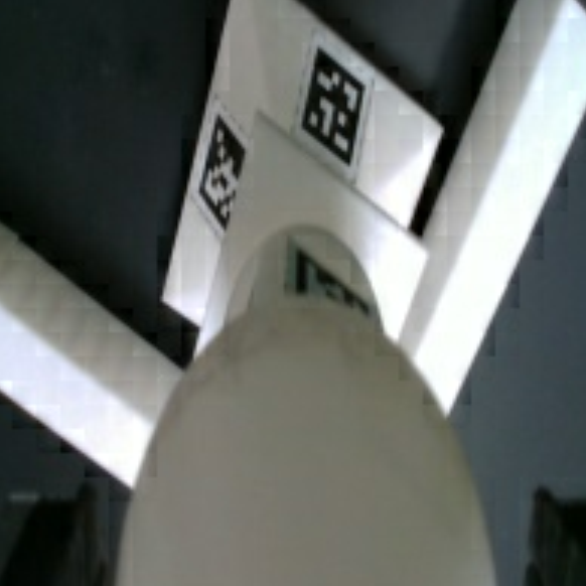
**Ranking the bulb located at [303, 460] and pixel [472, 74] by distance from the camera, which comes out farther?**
Looks like pixel [472, 74].

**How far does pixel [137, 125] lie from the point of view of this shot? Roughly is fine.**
Depth: 19 centimetres.

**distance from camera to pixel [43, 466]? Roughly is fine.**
I'd say 23 centimetres.

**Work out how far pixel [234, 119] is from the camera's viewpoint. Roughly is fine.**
Around 18 centimetres.

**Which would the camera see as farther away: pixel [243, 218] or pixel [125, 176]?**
pixel [125, 176]

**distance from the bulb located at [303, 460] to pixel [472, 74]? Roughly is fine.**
It's about 16 centimetres.

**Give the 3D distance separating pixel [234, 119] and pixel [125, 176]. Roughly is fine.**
Around 5 centimetres.

